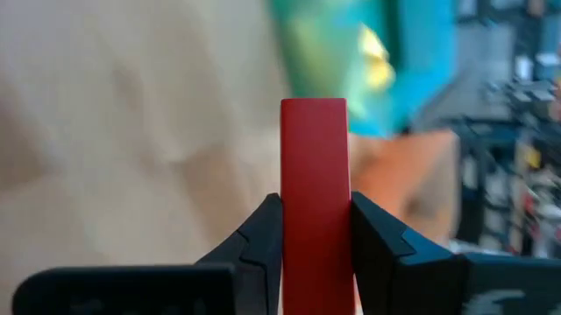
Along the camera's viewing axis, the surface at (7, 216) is 10.6 centimetres out.
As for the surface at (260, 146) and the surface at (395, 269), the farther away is the surface at (260, 146).
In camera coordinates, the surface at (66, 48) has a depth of 11.3 centimetres.
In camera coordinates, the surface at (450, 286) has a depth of 4.3 centimetres.
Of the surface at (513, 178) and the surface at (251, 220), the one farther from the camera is the surface at (513, 178).
